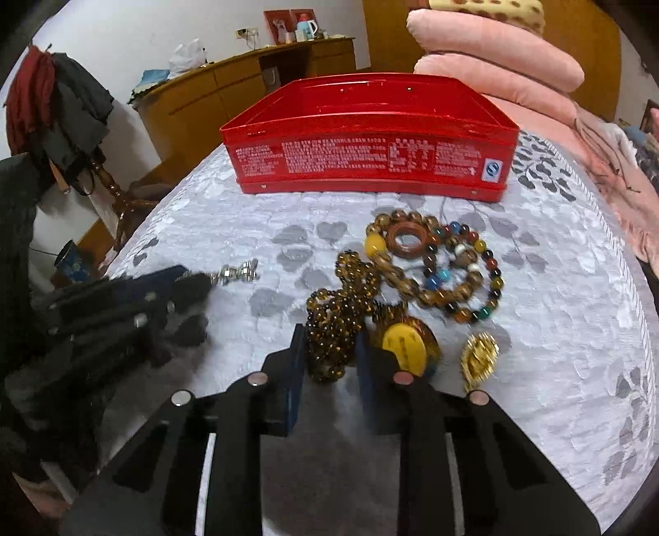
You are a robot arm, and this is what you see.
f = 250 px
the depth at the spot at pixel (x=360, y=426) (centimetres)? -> 9.7
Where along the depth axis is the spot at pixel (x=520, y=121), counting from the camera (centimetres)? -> 47.1
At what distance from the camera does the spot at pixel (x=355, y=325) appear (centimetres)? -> 11.9
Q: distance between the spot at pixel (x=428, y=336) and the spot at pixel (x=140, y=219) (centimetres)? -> 165.4
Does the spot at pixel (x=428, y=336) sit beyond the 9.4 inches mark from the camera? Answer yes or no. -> No
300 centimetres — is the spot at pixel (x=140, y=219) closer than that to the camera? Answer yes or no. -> Yes
